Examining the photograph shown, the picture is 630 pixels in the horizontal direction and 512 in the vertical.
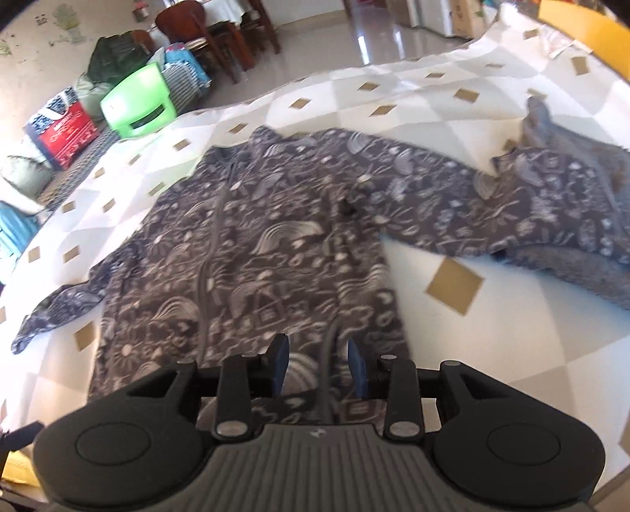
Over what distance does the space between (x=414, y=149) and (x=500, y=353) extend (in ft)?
0.868

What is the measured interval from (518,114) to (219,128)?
0.729 m

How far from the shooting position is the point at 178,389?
71mm

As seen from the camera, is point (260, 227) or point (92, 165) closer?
point (260, 227)

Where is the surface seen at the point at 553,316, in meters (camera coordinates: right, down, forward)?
(0.206, 0.037, 0.194)

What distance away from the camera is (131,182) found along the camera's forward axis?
65.4 centimetres

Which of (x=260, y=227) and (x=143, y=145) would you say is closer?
(x=260, y=227)

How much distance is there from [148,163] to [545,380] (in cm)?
92.2

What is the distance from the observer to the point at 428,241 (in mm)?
263

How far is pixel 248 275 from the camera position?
30.0 centimetres

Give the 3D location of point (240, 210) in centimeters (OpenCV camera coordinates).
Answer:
(-10.0, -8.3, 37.1)

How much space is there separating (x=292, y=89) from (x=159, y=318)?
0.692 meters

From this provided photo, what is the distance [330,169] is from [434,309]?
219 mm

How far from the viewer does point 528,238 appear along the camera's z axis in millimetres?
187

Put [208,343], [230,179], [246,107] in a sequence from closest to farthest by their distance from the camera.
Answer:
[208,343]
[230,179]
[246,107]

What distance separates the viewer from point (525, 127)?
248 millimetres

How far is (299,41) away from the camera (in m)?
2.317

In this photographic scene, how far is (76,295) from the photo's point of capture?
1.207ft

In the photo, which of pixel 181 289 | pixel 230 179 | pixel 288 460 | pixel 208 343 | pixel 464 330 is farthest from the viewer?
pixel 230 179

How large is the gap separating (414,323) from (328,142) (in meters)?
0.283

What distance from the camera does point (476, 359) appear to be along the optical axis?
0.202m

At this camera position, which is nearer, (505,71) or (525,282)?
(525,282)

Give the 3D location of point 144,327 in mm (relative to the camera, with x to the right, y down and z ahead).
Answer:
(-205, 64, 303)
